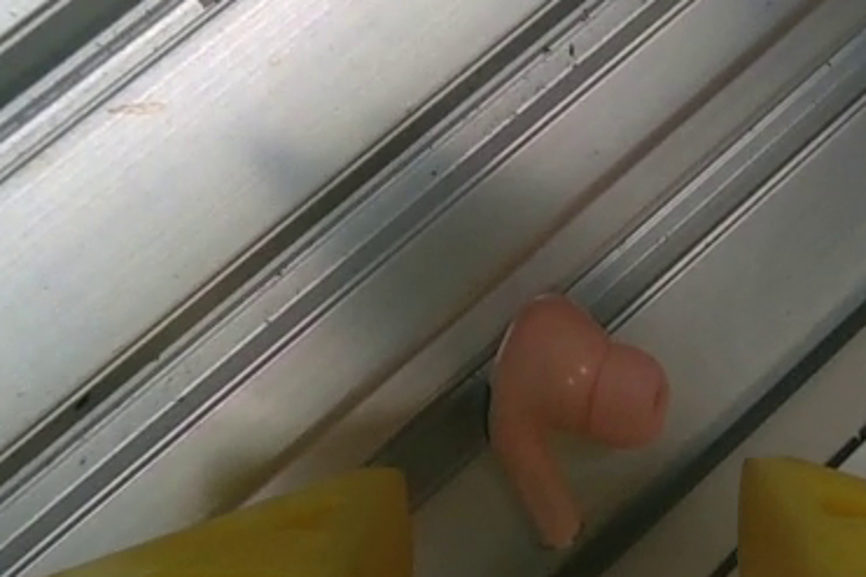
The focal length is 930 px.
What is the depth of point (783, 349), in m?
0.111
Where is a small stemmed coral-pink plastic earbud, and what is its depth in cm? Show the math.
Pixel: (563, 379)
Opposite edges: (507, 475), (614, 342)
Apparent span = √((614 − 507)² + (475 − 342)²) = 171 px
Physical span ≈ 1.9 cm
Depth = focal length × physical span ÷ apparent span = 930 × 1.9 ÷ 171 = 10.3 cm
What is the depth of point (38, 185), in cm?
9.0
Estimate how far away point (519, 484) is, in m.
0.103
